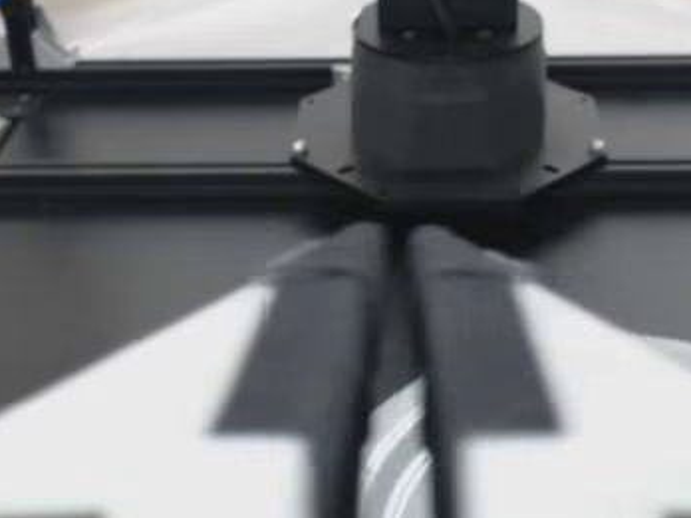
what depth is the point at (408, 64) at Answer: roughly 75.5 cm
In this photo, does the point at (70, 32) lie less than 49 cm from the point the shot was taken from? Answer: no
How far is the point at (461, 139) from me, looking through this camera? Answer: roughly 76.2 cm
Estimate depth: the point at (84, 24). Answer: roughly 102.5 cm
I need to know if the point at (410, 163) is closer than 40 cm to the camera. Answer: no
